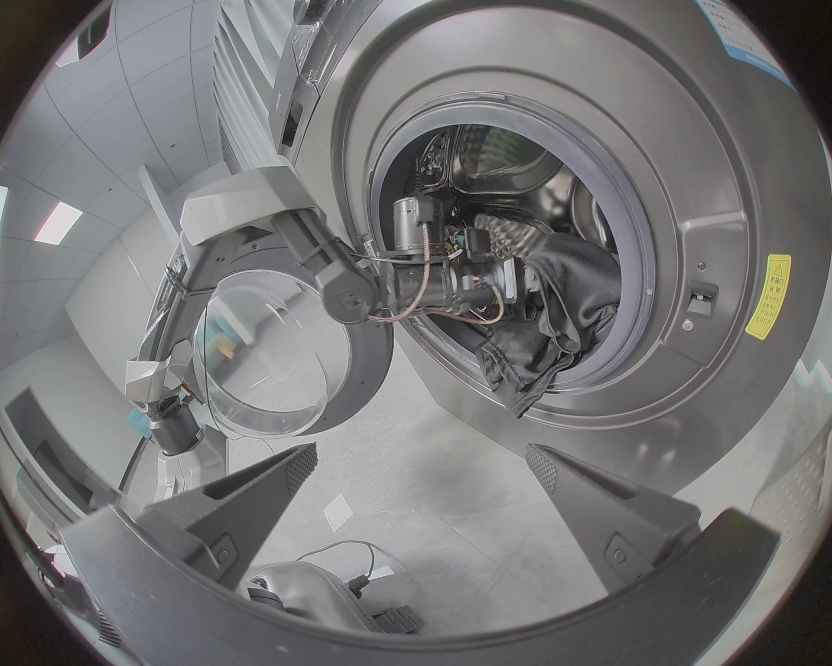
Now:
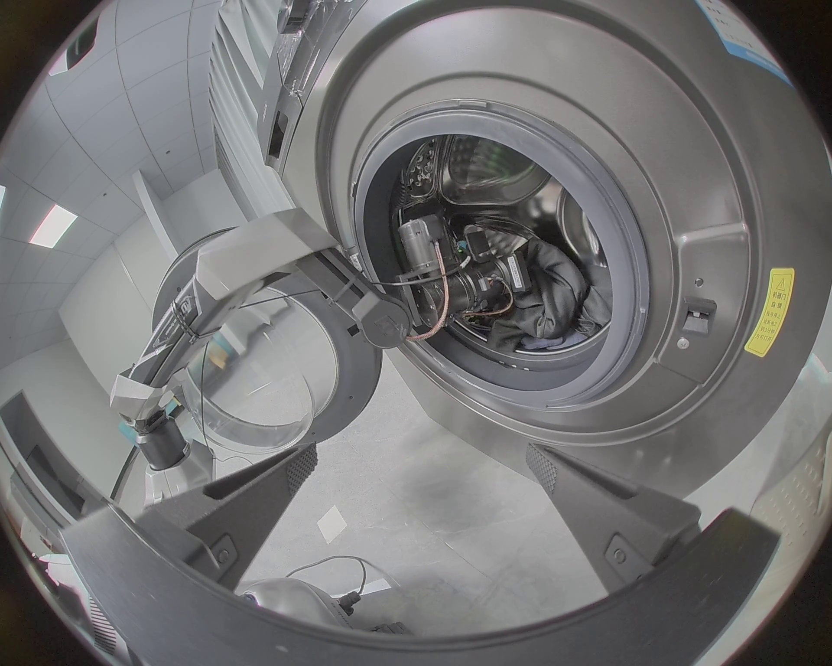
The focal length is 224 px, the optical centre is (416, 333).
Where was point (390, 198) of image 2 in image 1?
[404, 186]
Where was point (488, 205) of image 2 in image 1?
[498, 194]
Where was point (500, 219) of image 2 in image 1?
[510, 208]
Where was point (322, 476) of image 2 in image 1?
[331, 462]
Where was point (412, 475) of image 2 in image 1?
[421, 461]
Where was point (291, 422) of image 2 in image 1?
[304, 408]
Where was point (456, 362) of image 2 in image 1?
[469, 347]
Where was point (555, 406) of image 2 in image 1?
[564, 390]
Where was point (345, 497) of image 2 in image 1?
[354, 482]
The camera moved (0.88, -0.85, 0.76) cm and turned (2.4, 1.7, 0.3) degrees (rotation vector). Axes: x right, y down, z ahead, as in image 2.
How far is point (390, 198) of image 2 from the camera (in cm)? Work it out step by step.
In image 1: (404, 186)
Lens distortion: too large to triangulate
Depth by eye ~ 24.5 cm
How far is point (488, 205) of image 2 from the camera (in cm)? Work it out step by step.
In image 1: (498, 194)
Lens distortion: too large to triangulate
Depth by eye ~ 41.1 cm
